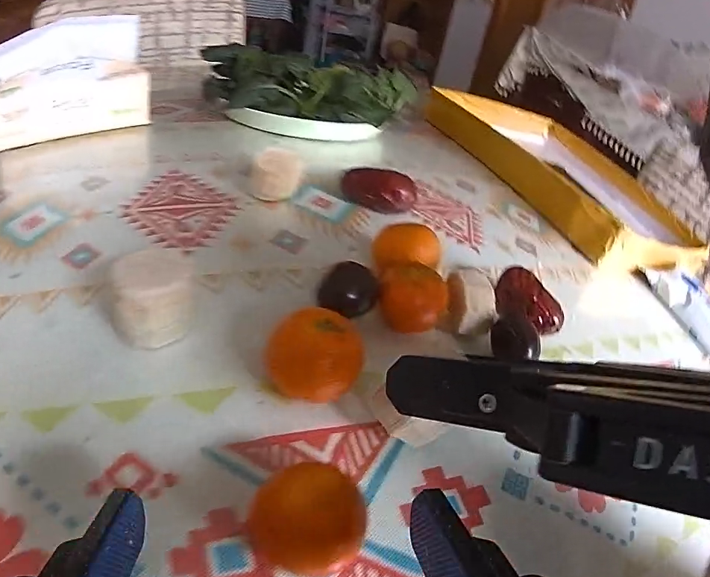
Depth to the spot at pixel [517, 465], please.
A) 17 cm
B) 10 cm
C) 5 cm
A)
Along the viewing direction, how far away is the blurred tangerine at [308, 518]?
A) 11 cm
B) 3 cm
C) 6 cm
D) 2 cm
A)
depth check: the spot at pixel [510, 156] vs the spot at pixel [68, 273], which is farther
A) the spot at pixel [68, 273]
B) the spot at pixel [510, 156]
B)
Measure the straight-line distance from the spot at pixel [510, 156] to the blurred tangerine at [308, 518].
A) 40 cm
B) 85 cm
A)
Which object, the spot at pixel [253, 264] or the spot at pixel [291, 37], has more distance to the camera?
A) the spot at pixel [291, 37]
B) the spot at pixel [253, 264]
A)
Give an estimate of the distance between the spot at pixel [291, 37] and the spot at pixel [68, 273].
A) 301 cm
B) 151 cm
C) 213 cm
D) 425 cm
D)
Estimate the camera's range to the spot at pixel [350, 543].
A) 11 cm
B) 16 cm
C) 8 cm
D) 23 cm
A)
